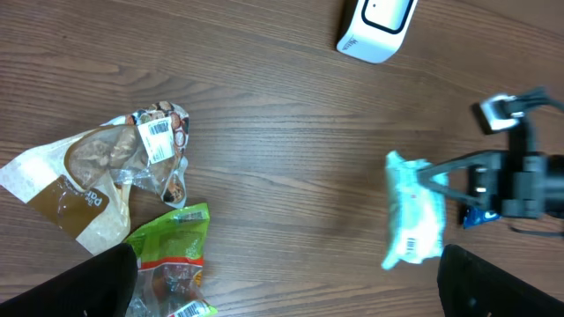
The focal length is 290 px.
The estimated depth of the packet seen at x=418, y=208 from the camera is 31.8 cm.
The lateral correction needed for the packet seen at x=418, y=208 is to the right.
